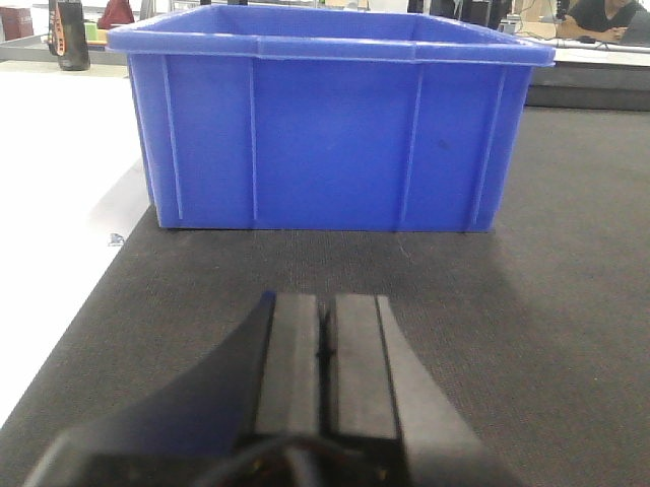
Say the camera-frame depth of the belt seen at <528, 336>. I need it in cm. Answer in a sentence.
Its depth is about 33.9 cm.

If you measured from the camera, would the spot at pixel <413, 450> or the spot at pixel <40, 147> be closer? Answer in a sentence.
It's the spot at pixel <413, 450>.

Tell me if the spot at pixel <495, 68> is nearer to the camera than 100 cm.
Yes

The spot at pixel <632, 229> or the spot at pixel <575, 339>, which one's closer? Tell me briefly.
The spot at pixel <575, 339>, it seems.

